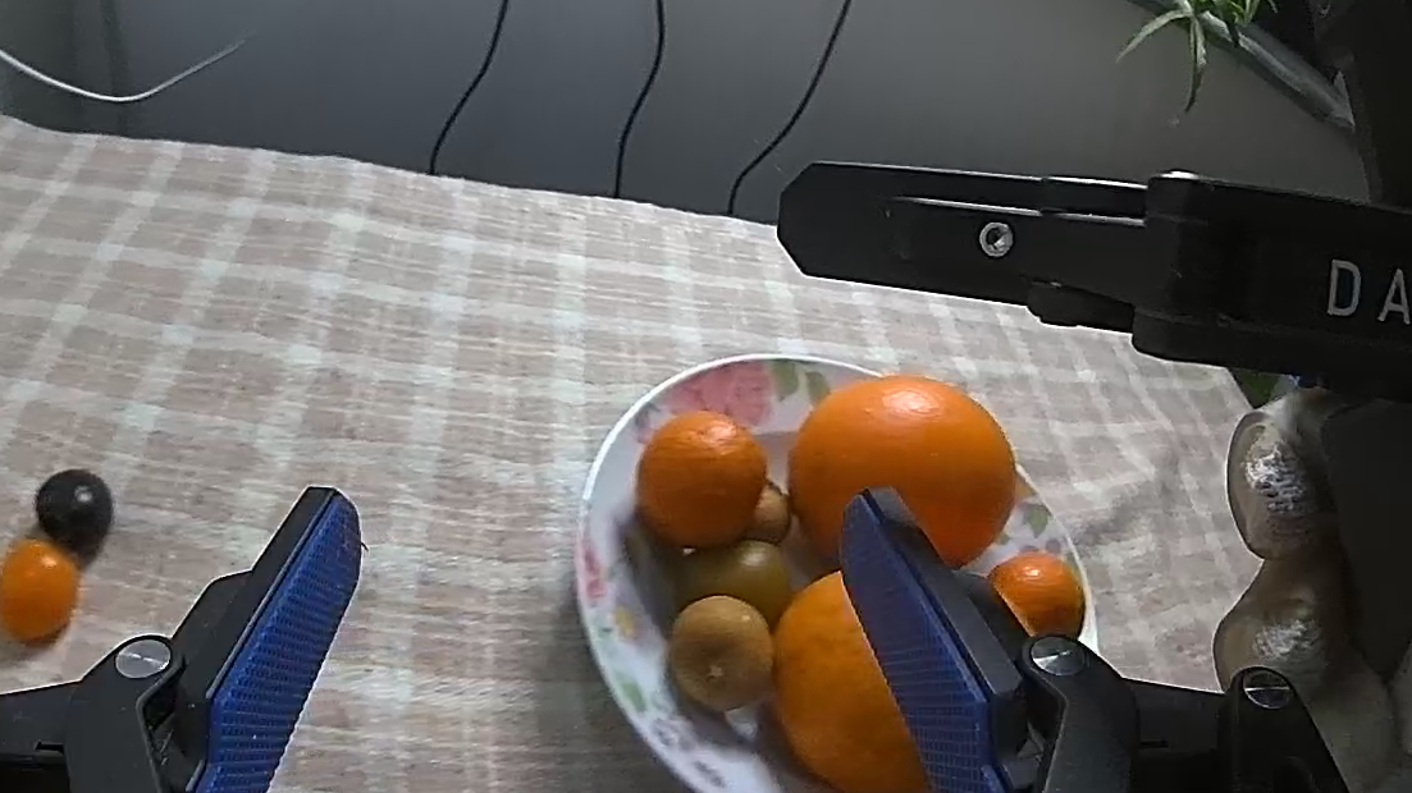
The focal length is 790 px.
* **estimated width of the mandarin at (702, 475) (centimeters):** 3.7
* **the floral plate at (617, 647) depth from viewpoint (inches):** 7.2
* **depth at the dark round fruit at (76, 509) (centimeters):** 18.4
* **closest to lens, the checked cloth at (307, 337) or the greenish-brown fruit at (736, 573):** greenish-brown fruit
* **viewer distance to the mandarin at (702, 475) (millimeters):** 206
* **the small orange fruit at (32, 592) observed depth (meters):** 0.160
